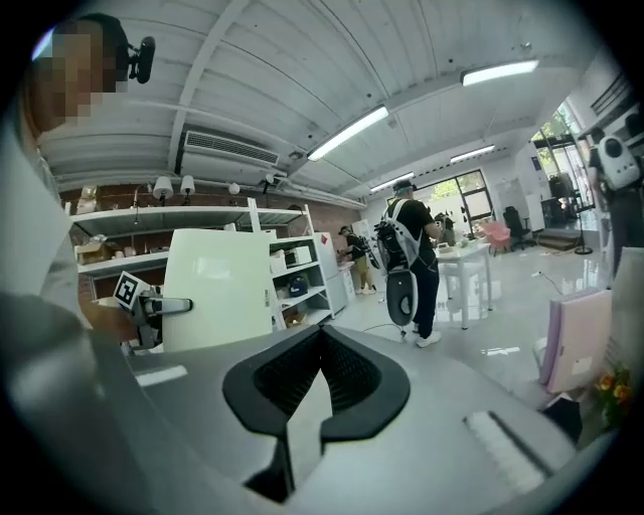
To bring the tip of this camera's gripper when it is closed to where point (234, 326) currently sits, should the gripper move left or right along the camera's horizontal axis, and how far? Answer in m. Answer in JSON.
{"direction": "left", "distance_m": 0.180}

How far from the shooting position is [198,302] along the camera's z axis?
0.835 feet

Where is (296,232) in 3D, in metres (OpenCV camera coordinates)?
(-0.545, -0.367, 3.148)

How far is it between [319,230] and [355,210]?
2.61m

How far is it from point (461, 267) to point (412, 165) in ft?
11.12

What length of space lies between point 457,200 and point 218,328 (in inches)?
238.47

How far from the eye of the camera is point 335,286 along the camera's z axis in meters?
2.74

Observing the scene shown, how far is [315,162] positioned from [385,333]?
3139 millimetres

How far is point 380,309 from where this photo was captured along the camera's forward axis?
235.5 cm

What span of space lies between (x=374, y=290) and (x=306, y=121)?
137.08 inches

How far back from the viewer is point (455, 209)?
3920 millimetres

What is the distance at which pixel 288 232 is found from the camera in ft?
9.67

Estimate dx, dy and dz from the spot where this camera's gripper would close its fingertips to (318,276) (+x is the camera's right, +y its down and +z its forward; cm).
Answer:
(-5.9, 37.9, 242.3)

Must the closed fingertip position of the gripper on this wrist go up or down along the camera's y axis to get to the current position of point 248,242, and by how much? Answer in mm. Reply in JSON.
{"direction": "up", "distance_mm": 71}

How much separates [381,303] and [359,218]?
157.51 inches

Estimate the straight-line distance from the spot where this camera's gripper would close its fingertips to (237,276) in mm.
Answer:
271

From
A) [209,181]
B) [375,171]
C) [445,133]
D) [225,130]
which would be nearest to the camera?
[225,130]

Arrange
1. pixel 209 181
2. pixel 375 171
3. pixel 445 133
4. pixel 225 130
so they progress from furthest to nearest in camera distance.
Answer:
pixel 375 171
pixel 445 133
pixel 209 181
pixel 225 130

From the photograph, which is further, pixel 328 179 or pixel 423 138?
pixel 328 179

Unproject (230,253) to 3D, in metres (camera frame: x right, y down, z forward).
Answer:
(-0.205, 0.008, 0.312)

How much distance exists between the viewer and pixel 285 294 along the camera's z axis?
87.46 inches

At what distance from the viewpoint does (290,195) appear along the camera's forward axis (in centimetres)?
317.6

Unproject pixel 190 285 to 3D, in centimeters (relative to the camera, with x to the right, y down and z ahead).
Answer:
(-27.3, 7.2, 25.4)

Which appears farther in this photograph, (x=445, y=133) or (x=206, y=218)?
(x=445, y=133)

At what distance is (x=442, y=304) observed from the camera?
184.8 cm

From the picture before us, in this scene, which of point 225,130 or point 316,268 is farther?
point 316,268

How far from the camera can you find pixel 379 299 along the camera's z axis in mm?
2798
